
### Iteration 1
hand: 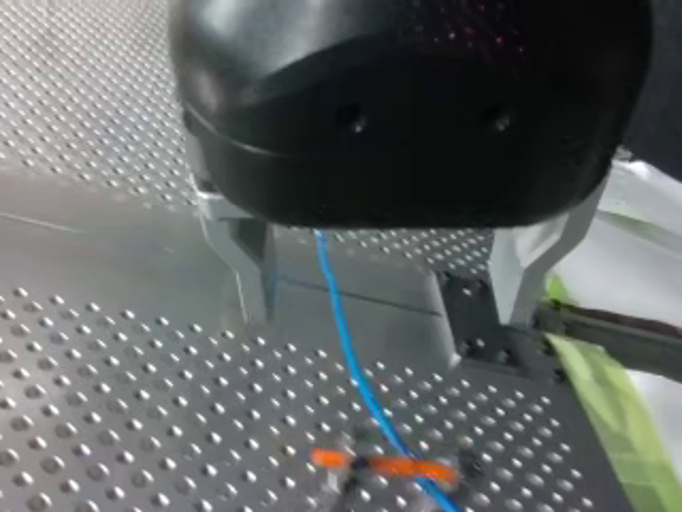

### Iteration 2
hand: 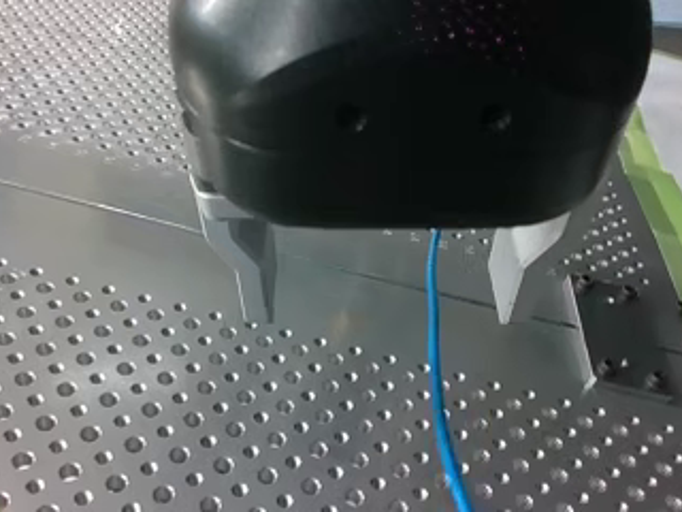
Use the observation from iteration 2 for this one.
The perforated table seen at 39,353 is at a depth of 31.8 centimetres.
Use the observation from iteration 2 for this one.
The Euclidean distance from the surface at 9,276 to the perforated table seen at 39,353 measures 5.7 centimetres.
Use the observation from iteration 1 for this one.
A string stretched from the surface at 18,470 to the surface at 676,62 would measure 106.1 centimetres.
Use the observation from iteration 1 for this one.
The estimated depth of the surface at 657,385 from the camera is 48.5 centimetres.
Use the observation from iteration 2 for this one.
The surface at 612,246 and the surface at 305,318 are 26.9 centimetres apart.
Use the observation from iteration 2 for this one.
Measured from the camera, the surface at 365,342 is 36.4 centimetres away.
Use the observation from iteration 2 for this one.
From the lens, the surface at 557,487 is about 31.3 centimetres away.
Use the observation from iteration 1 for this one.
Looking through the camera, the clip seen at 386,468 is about 35.1 centimetres away.
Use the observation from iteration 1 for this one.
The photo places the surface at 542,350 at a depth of 48.9 centimetres.
